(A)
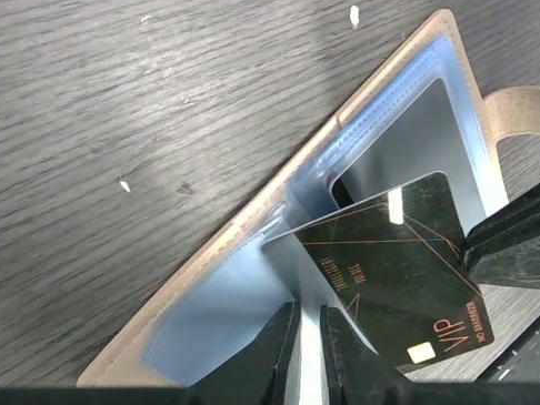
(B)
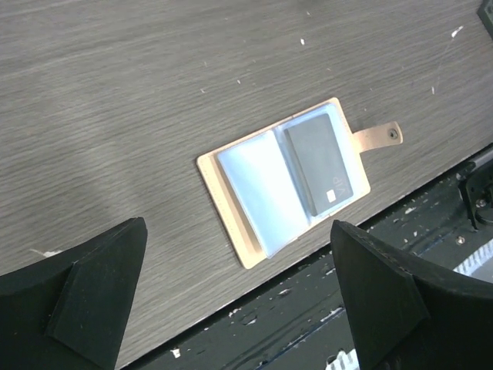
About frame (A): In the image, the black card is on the right.
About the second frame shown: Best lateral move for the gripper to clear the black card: left.
